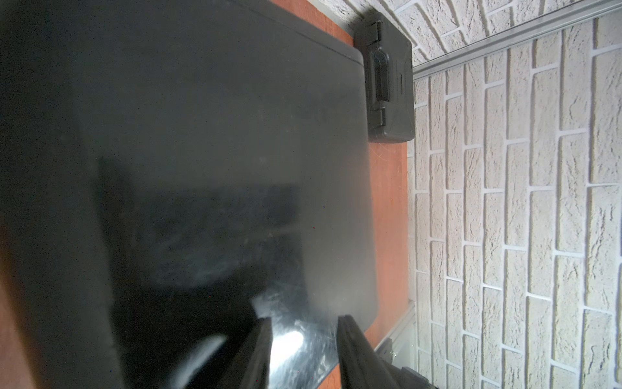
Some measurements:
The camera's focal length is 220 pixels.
<question>Depth estimate for point (x=188, y=262), please. A rough figure will do. Reply in plain English.</question>
<answer>7 cm from the camera.</answer>
<question>What is the distance between the camera and point (x=517, y=351)? A rough figure will do. Reply in plain English.</question>
<answer>Depth: 57 cm.</answer>
<question>Which of these is closer to the viewer: point (x=392, y=234) or point (x=191, y=375)? Reply in plain English.</question>
<answer>Point (x=191, y=375) is closer.</answer>
<question>From where the camera is, is point (x=398, y=301) the more distant one compared to point (x=196, y=373)? True or false?</question>
<answer>True.</answer>
<question>What depth does the camera see point (x=126, y=128) at? A rough figure will do. Reply in plain English.</question>
<answer>Roughly 6 cm.</answer>
<question>How far are point (x=191, y=375) and point (x=188, y=262) from each other? A rough figure will do. Reply in plain English.</question>
<answer>They're about 4 cm apart.</answer>
